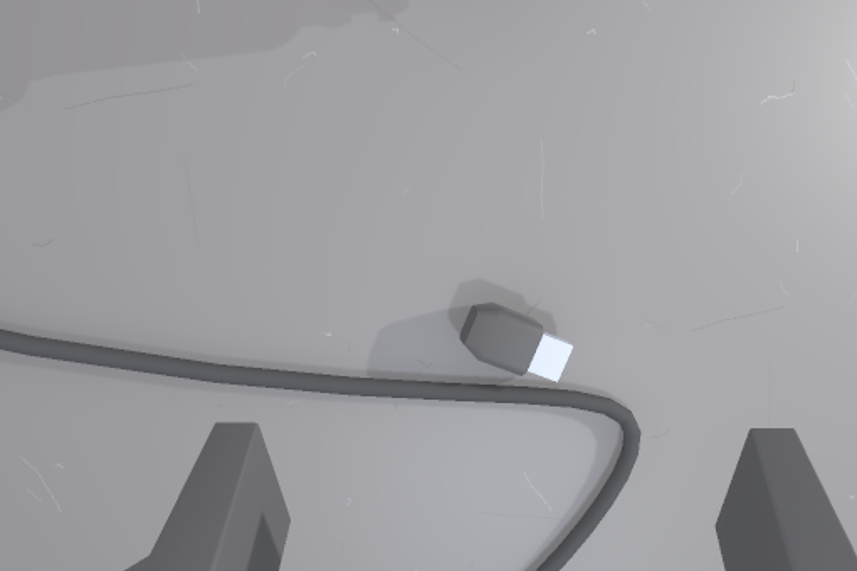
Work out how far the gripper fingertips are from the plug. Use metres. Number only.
0.141
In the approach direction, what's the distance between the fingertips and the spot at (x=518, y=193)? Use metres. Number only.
0.148
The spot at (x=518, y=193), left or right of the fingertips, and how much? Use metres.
right by 0.006
